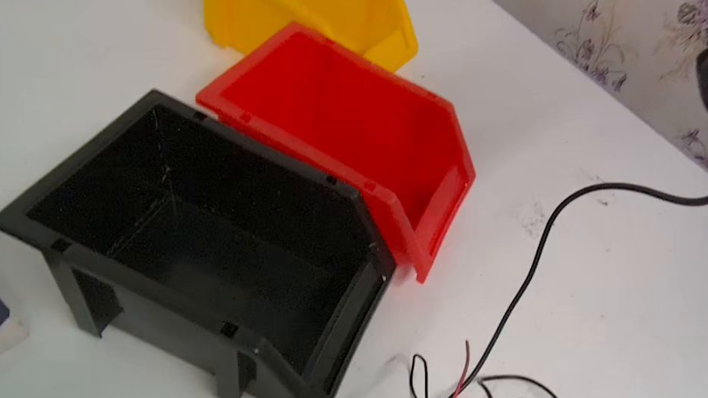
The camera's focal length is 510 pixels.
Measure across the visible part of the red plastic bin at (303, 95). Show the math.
True size ≈ 18.1 cm
Edges: (257, 49), (457, 210)
Apparent size = √((457 - 257)² + (210 - 49)²) = 257 px
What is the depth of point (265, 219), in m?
0.349
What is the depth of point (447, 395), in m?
0.344
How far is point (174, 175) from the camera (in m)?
0.347
